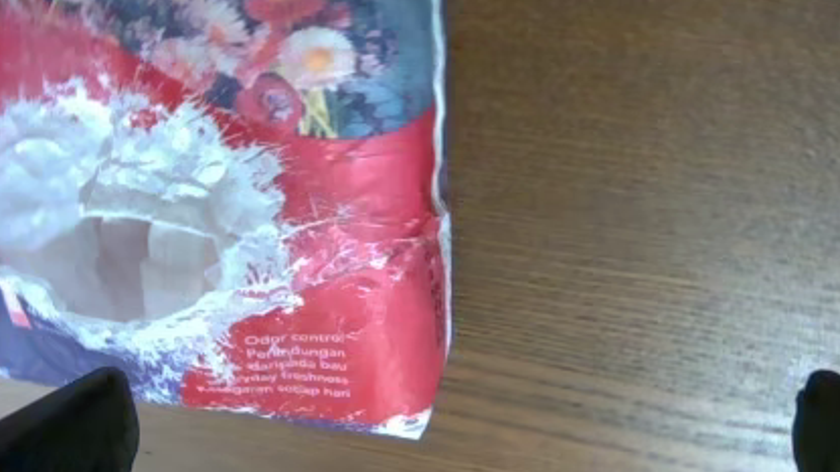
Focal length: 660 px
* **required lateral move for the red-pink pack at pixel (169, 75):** left
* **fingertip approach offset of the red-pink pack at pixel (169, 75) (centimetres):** 6
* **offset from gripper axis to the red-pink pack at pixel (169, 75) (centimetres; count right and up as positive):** (-6, 3)
